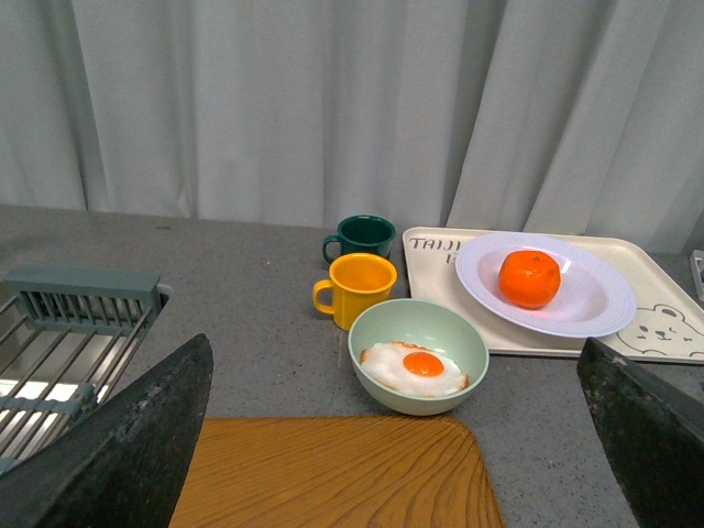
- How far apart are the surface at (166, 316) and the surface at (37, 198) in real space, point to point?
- 40.6 centimeters
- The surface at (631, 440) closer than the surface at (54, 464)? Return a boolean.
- false
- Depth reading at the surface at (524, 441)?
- 40.7 centimeters
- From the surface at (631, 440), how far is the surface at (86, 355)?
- 61.1 centimeters
